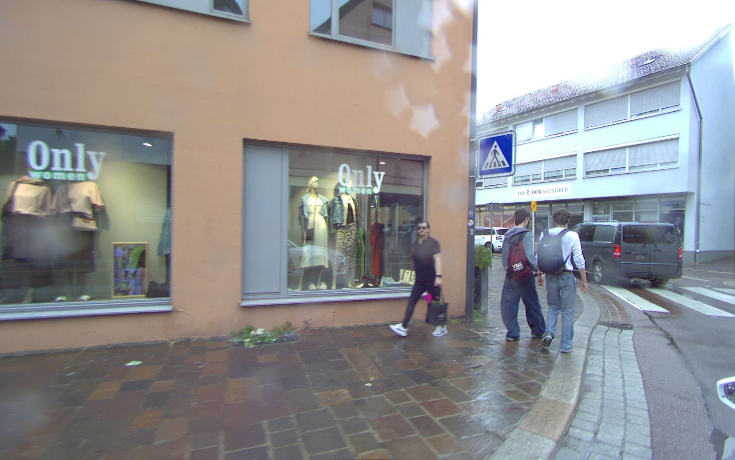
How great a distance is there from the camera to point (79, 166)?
490 cm

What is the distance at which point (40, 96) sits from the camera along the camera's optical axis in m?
4.42

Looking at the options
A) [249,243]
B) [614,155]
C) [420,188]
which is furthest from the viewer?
[614,155]

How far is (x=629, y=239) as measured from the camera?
415 inches

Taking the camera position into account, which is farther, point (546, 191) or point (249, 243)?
point (546, 191)

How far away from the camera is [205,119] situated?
5.02 metres

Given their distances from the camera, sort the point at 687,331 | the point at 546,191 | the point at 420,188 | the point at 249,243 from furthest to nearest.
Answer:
1. the point at 546,191
2. the point at 687,331
3. the point at 420,188
4. the point at 249,243

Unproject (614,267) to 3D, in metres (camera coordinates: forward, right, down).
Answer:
(10.62, 6.89, 0.95)

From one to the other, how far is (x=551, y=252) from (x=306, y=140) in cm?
366

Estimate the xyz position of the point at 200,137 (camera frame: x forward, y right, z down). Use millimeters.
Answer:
(5016, -2265, -1216)

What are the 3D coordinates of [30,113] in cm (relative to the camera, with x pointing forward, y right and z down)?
(447, -403, -136)

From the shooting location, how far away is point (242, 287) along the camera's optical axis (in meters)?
5.39

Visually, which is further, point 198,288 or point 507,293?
point 507,293

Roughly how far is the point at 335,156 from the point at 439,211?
1.99m

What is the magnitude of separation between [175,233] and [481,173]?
455 cm

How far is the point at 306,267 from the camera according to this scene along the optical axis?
6.40m

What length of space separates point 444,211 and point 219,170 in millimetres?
3603

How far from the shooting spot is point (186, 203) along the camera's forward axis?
5.01 metres

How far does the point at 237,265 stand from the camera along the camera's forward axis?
5285mm

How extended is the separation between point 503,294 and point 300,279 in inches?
126

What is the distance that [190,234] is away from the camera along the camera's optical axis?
5010 millimetres

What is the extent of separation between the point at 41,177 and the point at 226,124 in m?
2.55

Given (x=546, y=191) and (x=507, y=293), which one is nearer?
(x=507, y=293)
